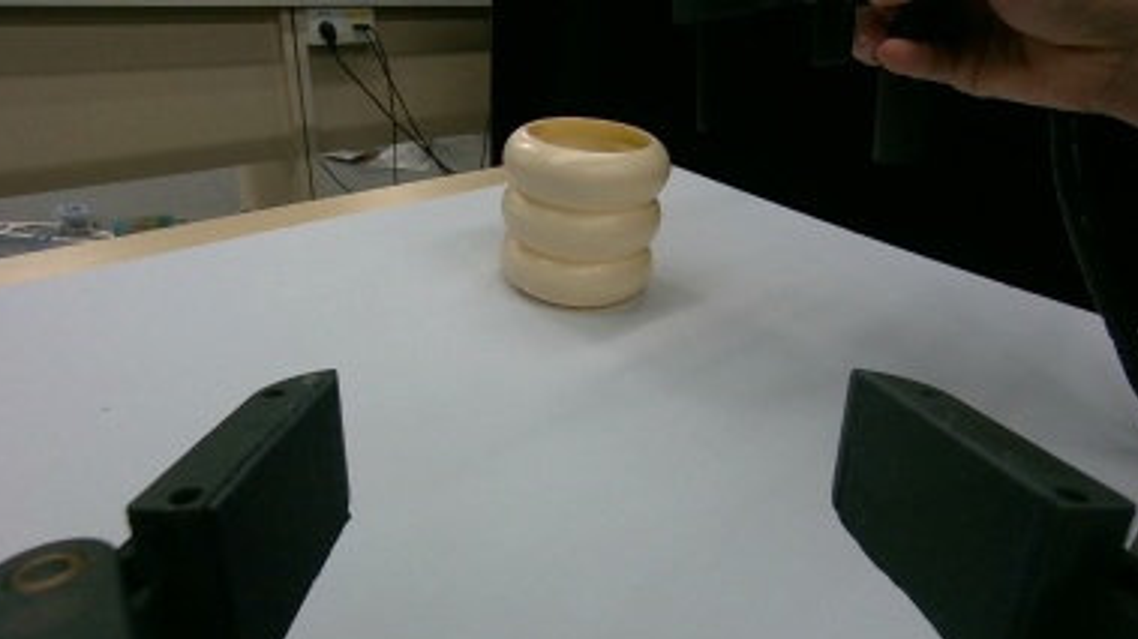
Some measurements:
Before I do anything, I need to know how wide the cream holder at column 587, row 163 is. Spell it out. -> ninety-six millimetres
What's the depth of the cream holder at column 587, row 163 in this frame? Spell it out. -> three hundred sixty-four millimetres
